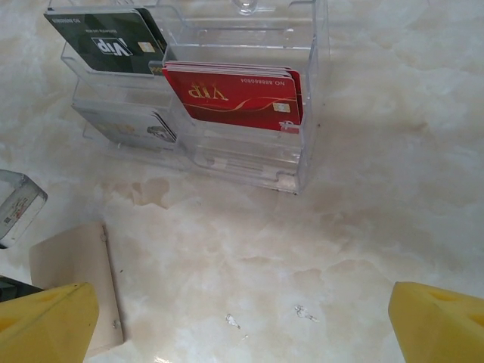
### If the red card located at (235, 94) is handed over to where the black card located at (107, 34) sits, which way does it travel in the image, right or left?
left

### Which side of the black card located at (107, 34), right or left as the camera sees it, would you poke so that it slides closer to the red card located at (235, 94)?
left

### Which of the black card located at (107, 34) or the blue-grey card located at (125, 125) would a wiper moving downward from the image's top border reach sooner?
the black card

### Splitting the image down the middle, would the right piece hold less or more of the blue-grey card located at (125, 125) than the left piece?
less

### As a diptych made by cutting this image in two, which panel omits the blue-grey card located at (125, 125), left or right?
right

